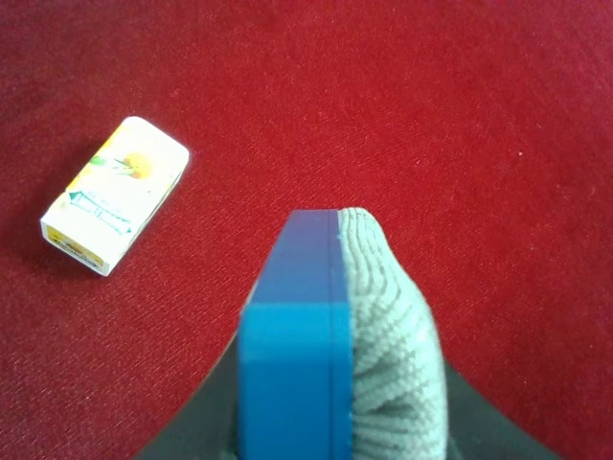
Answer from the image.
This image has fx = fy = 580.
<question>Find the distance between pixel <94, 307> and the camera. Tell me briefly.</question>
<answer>About 334 millimeters.</answer>
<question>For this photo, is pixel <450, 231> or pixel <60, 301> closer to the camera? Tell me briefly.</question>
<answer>Looks like pixel <60, 301>.</answer>
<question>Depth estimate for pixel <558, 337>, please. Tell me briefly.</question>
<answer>About 452 millimeters.</answer>
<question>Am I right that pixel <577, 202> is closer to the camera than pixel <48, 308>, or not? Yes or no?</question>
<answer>no</answer>
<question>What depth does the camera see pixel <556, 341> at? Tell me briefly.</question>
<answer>Around 450 millimeters.</answer>
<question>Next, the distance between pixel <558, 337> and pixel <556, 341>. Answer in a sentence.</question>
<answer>The distance is about 5 millimeters.</answer>
